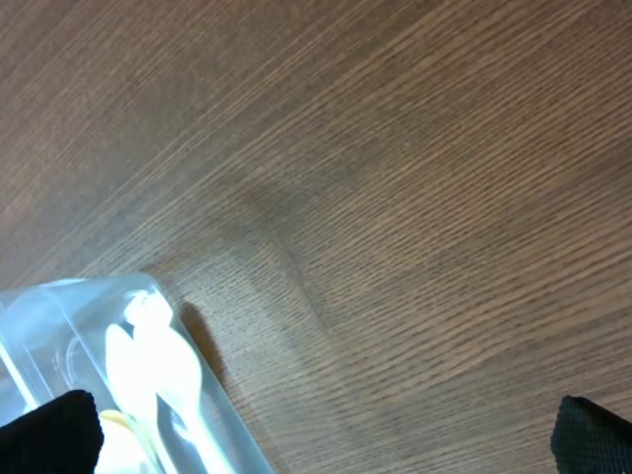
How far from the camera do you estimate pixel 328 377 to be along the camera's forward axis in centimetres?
23.4

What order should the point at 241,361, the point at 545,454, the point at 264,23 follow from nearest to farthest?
1. the point at 545,454
2. the point at 264,23
3. the point at 241,361

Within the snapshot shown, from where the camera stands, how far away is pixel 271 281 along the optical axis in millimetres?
241

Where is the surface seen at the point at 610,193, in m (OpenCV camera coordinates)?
(0.113, -0.017, 0.177)

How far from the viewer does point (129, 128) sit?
26.6 cm

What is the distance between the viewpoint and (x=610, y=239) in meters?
0.178

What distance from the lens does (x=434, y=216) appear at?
0.204 m

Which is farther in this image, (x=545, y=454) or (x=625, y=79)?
(x=545, y=454)

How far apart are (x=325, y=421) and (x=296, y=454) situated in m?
0.028

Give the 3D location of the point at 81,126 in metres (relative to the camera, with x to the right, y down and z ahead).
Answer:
(-0.138, -0.065, 0.281)

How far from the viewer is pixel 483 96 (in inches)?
7.52

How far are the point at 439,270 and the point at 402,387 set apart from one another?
0.195 ft

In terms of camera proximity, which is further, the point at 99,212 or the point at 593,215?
the point at 99,212

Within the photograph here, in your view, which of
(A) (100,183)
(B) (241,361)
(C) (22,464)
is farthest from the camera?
(A) (100,183)

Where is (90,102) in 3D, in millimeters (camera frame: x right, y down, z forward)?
(-131, -78, 275)

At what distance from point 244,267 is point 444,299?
0.337ft

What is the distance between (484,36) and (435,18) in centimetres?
2.2

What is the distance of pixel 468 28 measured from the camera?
191 mm

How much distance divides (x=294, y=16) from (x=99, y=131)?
0.135 m

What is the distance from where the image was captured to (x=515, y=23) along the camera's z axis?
0.602ft

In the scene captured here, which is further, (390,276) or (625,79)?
(390,276)

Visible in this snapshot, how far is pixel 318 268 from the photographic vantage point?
229 mm

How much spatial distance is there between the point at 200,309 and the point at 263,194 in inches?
2.97
